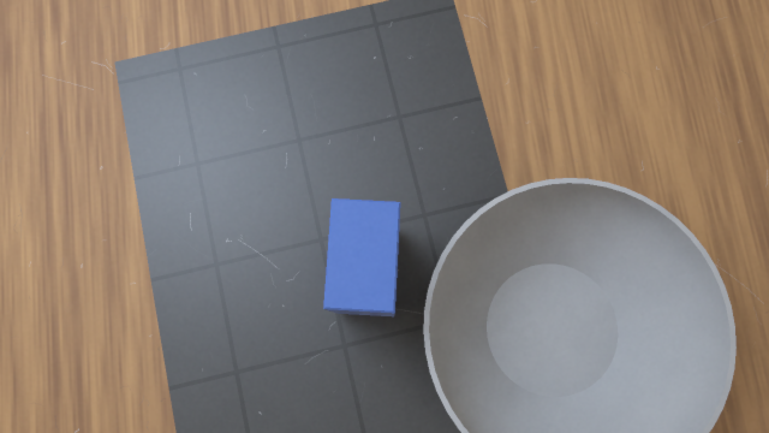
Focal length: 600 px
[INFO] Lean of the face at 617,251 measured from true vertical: 44 deg
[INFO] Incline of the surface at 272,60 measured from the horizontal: 0 deg
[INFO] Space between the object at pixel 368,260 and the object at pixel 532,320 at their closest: 1.4 cm
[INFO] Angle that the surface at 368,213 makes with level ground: 0 deg
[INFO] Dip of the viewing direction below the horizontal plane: 79 deg
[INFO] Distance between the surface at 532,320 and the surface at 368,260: 11.4 cm
